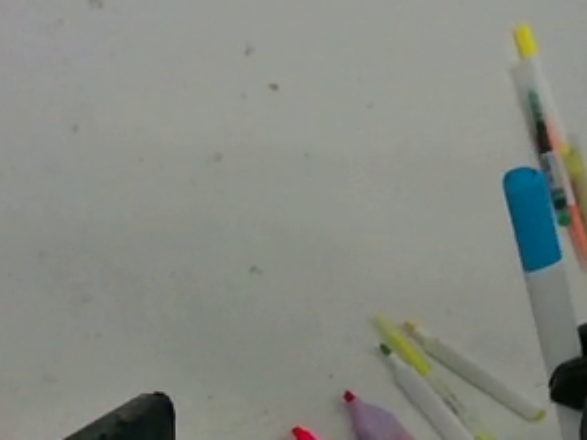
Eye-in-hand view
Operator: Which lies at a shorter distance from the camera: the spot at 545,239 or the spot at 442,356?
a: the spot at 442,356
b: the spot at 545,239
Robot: b
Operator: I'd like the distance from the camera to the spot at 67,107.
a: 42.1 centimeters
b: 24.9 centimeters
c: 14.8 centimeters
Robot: a
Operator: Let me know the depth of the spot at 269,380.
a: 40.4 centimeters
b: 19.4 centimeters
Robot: a
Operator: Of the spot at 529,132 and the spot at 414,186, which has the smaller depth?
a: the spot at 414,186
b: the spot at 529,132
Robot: a
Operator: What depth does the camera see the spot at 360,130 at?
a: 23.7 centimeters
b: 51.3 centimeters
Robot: b
